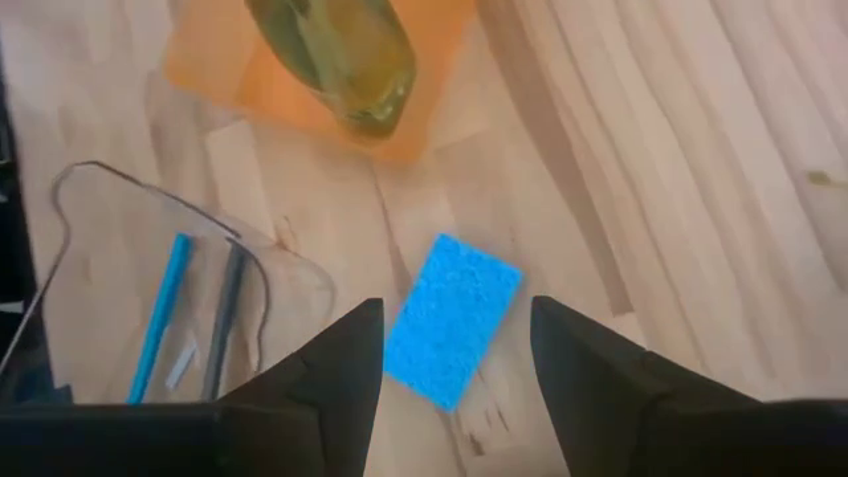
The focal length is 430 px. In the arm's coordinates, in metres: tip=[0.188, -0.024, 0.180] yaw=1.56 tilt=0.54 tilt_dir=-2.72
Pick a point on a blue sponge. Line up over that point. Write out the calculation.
Blue sponge: pixel (453, 318)
Where the gripper would land: (502, 303)
Offset right in the image ≈ -0.032 m
Offset up in the image ≈ -0.010 m
Image right, in the arm's axes = (cos(yaw), sin(yaw)) = (cos(1.56), sin(1.56)) = (0.011, 1.000)
Image up, in the arm's axes = (-sin(yaw), cos(yaw)) = (-1.000, 0.011)
Move = offset right × image right + offset up × image up = -0.032 × (0.011, 1.000) + (-0.010) × (-1.000, 0.011) = (0.010, -0.032) m
Target = tip + move = (0.188, -0.024) + (0.010, -0.032) = (0.198, -0.056) m
Length of the move = √(0.010² + (-0.032)²) = 0.034 m
Lined up before moving (within 0.02 m)? 0.034 ≥ 0.02, so no
